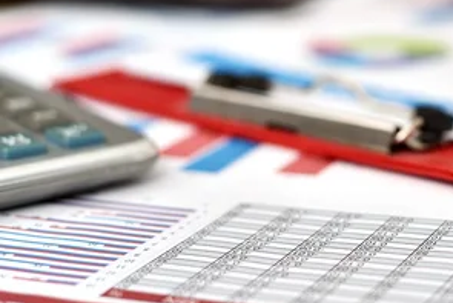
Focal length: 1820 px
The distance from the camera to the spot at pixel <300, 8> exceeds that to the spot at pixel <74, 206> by 30 cm.
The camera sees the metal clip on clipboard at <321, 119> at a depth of 66 cm.
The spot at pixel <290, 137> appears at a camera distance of 67 cm.
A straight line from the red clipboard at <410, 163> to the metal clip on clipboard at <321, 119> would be 5 cm long.
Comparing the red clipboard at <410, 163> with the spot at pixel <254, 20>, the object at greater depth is the spot at pixel <254, 20>.
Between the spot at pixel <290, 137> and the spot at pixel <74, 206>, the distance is 9 cm.
